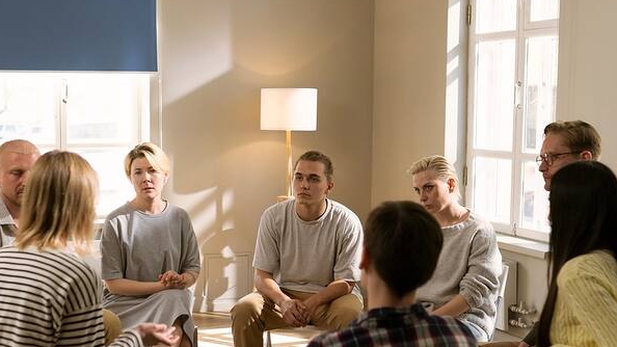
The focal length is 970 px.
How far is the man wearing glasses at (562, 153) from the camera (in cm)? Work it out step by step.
Opposite edges: (548, 123), (548, 190)
Physical size ≈ 26.6 cm
Apparent size = 190 - 123 = 67 px
Depth = focal length · physical size / apparent size = 970 · 26.6 / 67 = 385.1 cm
